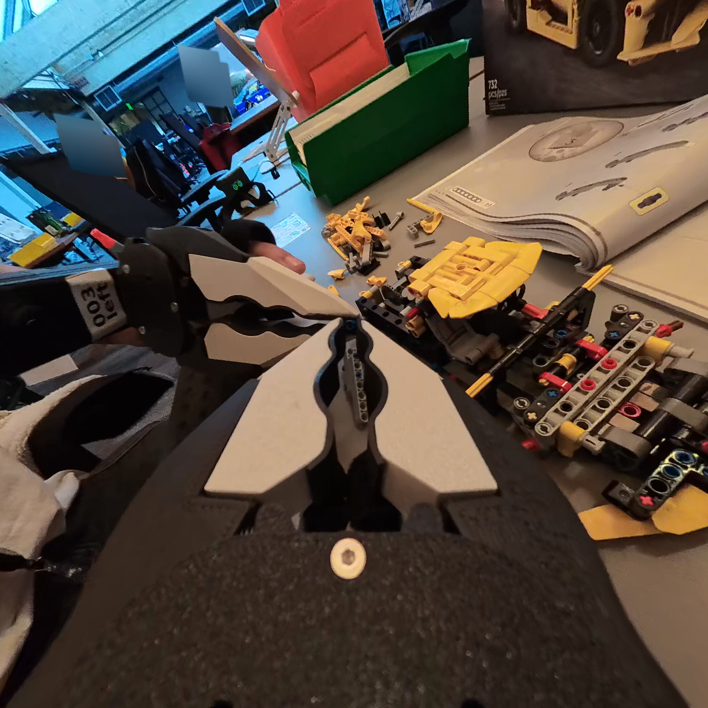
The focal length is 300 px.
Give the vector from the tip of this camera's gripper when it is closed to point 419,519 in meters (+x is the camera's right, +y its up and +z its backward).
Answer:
(0.014, -0.047, 0.094)

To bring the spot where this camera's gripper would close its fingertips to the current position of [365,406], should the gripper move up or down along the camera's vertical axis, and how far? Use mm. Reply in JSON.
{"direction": "down", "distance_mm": 53}

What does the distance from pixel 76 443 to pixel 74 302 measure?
0.443 metres

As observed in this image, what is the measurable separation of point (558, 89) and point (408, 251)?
30.2 cm

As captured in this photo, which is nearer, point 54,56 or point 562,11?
point 562,11

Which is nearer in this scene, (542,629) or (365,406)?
(542,629)

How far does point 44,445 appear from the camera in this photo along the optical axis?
1.411 feet

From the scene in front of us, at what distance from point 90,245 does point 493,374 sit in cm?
506.6

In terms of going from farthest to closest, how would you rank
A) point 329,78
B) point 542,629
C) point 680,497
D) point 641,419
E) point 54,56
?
point 54,56, point 329,78, point 641,419, point 680,497, point 542,629

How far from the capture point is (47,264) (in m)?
2.774

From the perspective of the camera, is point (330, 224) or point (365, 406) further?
point (330, 224)

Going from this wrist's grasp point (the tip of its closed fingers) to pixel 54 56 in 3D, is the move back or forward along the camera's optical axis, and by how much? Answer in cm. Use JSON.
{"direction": "forward", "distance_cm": 421.6}

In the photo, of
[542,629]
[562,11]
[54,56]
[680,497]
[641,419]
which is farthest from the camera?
[54,56]

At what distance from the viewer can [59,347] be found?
6.13 inches

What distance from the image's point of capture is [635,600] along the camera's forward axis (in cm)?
11.5

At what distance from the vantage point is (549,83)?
1.261ft

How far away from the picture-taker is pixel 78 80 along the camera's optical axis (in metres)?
4.682

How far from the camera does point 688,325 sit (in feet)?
0.555

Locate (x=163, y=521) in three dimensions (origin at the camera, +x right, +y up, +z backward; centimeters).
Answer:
(-3.7, -3.3, -5.8)

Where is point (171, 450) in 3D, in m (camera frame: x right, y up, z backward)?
(-0.154, -0.081, -0.251)

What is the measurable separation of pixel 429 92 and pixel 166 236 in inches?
18.59

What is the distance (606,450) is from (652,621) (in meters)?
0.061

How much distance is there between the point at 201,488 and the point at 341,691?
44 mm

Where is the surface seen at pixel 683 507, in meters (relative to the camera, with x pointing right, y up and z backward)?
(0.127, -0.059, -0.114)

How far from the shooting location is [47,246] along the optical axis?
2.687 metres

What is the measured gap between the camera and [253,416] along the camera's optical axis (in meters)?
0.082

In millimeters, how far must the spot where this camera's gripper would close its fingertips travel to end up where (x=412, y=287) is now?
56
